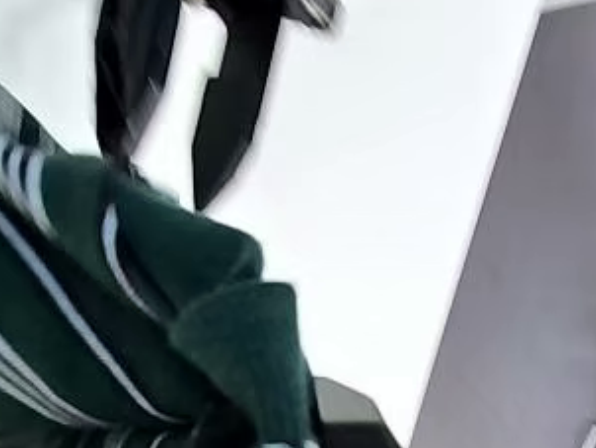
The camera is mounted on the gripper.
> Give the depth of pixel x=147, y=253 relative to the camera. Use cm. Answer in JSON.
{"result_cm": 9.5}
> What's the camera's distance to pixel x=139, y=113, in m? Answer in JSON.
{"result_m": 0.209}
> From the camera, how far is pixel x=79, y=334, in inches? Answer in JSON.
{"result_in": 4.2}
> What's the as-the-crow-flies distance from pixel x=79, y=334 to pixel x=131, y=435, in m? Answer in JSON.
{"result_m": 0.020}
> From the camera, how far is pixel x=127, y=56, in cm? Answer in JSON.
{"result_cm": 20.4}
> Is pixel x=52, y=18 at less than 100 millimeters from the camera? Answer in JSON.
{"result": false}
